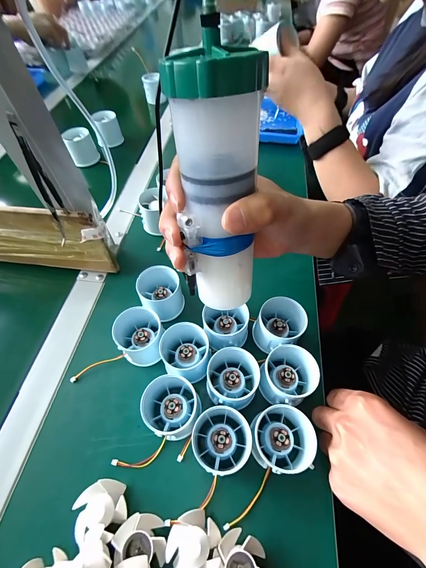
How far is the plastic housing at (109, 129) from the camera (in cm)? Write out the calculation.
Edge pixels: (100, 110), (119, 145)
True span ≈ 8.5 cm
Apparent span = √((119 − 100)² + (145 − 110)²) = 40 px
Focal length ≈ 260 px
Distance from the camera = focal length × true span ÷ apparent span = 260 × 8.5 ÷ 40 = 55.2 cm
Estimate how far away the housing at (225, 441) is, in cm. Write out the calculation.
Edge pixels: (221, 405), (221, 476)
True span ≈ 6.7 cm
Apparent span = 476 − 405 = 71 px
Distance from the camera = focal length × true span ÷ apparent span = 260 × 6.7 ÷ 71 = 24.5 cm
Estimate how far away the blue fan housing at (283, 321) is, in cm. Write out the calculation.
Edge pixels: (268, 298), (268, 353)
True span ≈ 6.4 cm
Apparent span = 353 − 298 = 55 px
Distance from the camera = focal length × true span ÷ apparent span = 260 × 6.4 ÷ 55 = 30.3 cm
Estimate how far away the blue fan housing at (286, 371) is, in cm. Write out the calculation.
Edge pixels: (289, 344), (289, 405)
True span ≈ 6.4 cm
Apparent span = 405 − 344 = 61 px
Distance from the camera = focal length × true span ÷ apparent span = 260 × 6.4 ÷ 61 = 27.3 cm
